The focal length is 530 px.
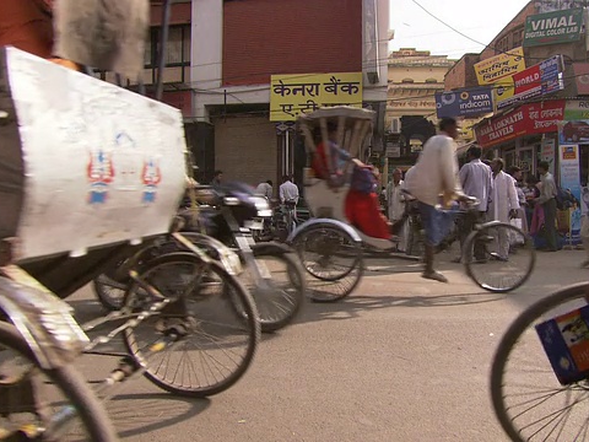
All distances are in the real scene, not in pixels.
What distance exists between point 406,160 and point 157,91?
21902 mm

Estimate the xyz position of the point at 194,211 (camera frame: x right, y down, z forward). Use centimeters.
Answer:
(-62, -6, 328)

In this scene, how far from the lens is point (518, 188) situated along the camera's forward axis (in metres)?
10.2

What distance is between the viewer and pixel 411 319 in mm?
4538

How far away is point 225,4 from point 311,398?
13.9 m

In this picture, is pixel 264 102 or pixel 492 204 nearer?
pixel 492 204

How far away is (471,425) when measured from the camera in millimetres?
2607

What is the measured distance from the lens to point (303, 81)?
1351cm

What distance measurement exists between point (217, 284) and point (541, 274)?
18.3 feet

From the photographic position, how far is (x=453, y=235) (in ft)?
19.3

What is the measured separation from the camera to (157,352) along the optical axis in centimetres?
288

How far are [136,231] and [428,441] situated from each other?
5.48ft

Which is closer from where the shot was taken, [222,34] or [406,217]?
[406,217]

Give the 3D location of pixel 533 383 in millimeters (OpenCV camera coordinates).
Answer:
(1021, 695, 2247)

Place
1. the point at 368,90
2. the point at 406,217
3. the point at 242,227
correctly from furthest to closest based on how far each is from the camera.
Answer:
the point at 368,90, the point at 406,217, the point at 242,227

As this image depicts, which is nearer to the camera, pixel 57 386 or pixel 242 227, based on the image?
pixel 57 386

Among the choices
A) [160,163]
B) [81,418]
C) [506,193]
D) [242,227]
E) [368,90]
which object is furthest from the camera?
[368,90]

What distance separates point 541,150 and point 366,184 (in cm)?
1008

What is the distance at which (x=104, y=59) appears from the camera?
225 cm

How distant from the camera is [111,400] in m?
2.92

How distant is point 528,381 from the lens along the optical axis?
225 centimetres

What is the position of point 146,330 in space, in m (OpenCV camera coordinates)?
(-0.81, 0.60, 2.91)

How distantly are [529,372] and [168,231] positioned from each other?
6.25 feet
